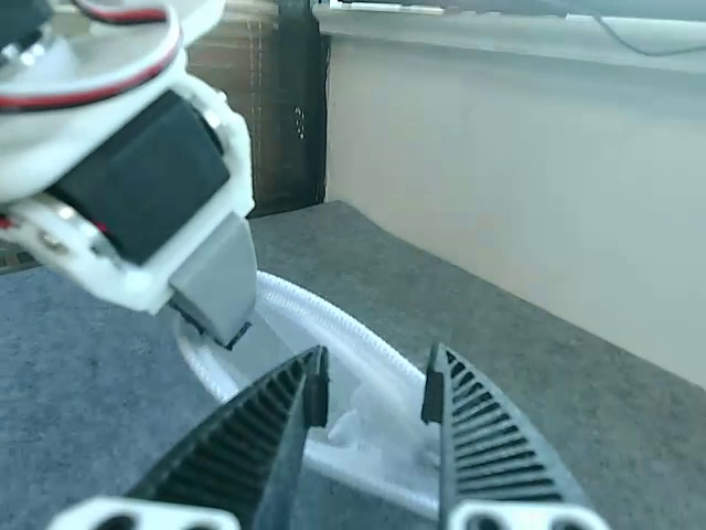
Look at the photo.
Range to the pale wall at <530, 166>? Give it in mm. 489
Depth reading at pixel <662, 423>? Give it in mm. 380
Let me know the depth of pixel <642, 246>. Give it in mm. 428
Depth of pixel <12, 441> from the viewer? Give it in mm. 338
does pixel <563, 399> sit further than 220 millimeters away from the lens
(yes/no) yes
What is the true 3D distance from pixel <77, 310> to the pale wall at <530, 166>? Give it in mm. 461
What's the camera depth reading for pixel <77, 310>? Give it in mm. 482
